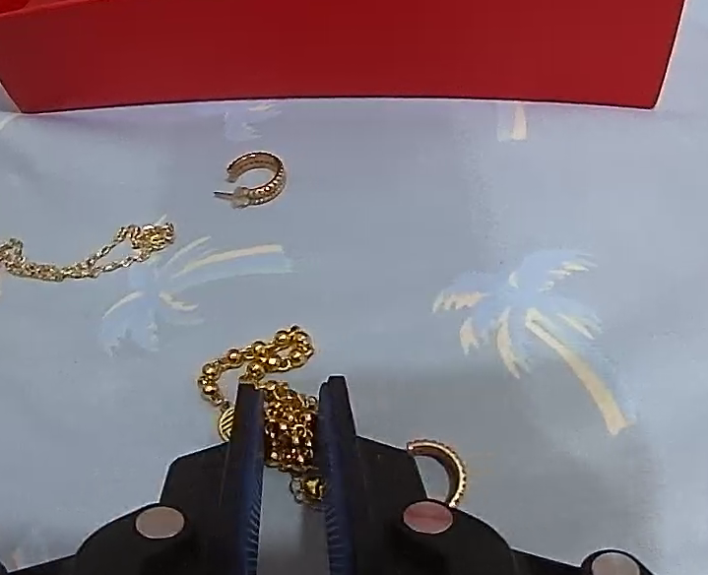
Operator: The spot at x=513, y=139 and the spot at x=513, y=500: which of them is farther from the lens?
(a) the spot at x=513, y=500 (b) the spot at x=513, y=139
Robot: b
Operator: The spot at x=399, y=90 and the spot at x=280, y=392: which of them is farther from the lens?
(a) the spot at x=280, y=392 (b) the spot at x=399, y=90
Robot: b
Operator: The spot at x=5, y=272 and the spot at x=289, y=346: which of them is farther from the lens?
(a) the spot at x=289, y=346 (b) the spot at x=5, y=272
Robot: b
